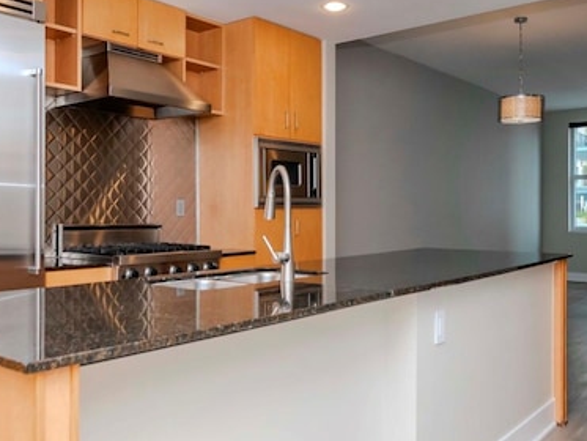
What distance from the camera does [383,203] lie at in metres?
6.01

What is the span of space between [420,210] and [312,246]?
95.0 inches

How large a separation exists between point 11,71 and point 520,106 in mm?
3623

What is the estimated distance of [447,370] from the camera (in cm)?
242

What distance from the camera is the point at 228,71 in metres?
4.28

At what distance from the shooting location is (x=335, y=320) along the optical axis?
2085 mm

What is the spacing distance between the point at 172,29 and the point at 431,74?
3.76 m

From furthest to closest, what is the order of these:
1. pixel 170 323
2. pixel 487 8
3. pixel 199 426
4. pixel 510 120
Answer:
pixel 510 120 > pixel 487 8 > pixel 199 426 > pixel 170 323

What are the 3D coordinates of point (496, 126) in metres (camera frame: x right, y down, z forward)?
(2.88, -1.33, 8.46)

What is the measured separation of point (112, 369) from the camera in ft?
4.86

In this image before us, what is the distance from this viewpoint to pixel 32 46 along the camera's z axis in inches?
115

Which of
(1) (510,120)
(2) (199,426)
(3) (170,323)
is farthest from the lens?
(1) (510,120)

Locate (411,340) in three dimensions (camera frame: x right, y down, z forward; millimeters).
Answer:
(435, 440, 2231)

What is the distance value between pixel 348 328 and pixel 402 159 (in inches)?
173

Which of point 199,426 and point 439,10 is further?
point 439,10

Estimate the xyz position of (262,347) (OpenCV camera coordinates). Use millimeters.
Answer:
(-91, 376, 1837)

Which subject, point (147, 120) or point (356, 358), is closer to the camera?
point (356, 358)

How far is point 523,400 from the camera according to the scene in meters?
3.05

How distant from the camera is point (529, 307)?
3147 mm

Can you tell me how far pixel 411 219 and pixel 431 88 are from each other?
1.56 metres

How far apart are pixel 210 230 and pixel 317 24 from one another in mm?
1650

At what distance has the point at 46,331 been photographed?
4.30 ft

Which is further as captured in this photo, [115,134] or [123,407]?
[115,134]
